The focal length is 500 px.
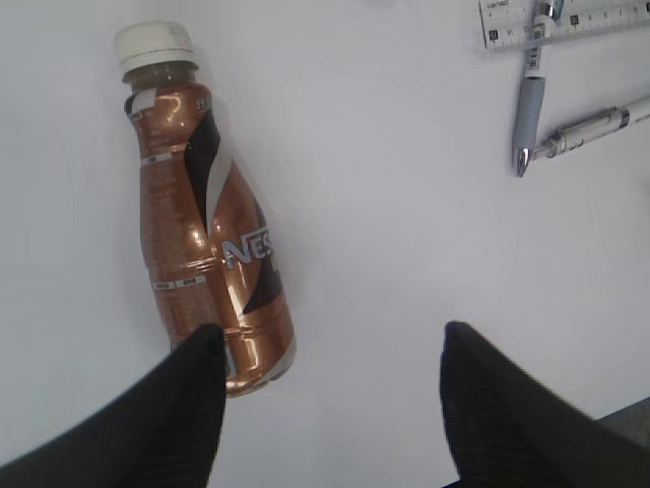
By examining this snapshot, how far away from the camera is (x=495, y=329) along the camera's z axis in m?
0.305

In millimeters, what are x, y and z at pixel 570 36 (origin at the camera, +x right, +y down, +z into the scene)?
(136, -106, 280)

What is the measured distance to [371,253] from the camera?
11.13 inches

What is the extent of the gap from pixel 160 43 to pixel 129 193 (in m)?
0.079

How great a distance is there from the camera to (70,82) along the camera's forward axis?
9.46 inches

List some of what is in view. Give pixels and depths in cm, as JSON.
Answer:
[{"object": "coffee", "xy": [208, 239], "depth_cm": 20.9}]

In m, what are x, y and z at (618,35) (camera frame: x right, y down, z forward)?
(0.171, -0.112, 0.294)

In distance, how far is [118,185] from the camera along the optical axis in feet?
0.822

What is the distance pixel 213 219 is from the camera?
210 millimetres

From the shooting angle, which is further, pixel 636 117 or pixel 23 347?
pixel 636 117

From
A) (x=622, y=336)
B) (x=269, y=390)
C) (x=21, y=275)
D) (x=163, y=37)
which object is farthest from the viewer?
(x=622, y=336)

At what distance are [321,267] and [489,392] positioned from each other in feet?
0.626

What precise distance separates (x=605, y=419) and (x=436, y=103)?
9.32 inches

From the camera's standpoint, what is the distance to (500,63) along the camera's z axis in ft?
0.927

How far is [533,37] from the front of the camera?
27.7cm

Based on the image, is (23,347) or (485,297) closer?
(23,347)

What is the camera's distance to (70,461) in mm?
67

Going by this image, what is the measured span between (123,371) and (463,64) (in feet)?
0.810
